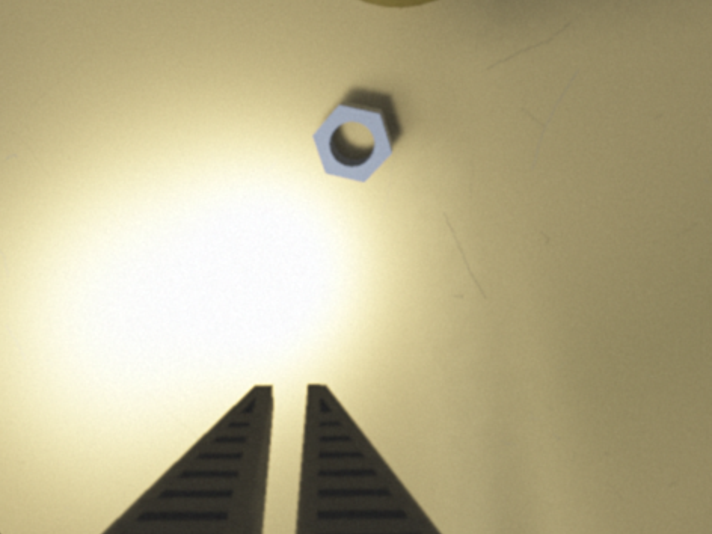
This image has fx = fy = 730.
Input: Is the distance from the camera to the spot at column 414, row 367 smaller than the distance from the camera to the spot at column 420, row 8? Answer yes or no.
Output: No
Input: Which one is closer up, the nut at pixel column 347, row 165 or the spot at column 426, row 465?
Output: nut at pixel column 347, row 165
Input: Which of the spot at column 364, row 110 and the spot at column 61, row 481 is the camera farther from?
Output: spot at column 61, row 481
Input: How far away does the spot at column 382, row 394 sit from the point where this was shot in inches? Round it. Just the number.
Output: 15
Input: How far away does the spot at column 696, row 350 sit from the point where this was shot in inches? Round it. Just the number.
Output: 14
